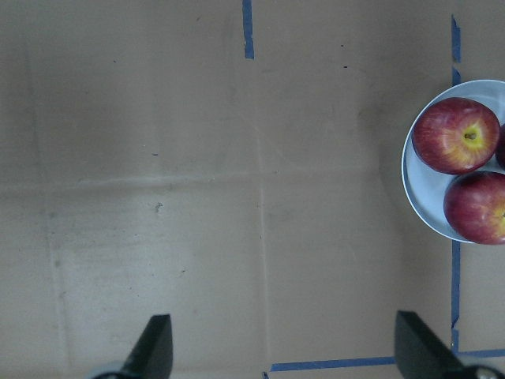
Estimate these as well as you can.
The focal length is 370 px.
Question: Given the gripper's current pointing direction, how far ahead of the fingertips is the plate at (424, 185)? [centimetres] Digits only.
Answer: 26.9

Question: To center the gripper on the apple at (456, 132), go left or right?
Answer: right

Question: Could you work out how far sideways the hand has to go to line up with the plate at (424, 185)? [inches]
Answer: right: 7.2

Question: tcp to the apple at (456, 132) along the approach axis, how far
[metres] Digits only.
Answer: 0.207

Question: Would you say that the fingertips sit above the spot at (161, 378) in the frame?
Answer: yes

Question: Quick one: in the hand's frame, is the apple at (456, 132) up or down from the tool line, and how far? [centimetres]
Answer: up: 9.4

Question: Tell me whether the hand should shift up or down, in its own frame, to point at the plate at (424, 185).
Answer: up

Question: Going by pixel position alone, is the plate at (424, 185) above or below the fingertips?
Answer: above

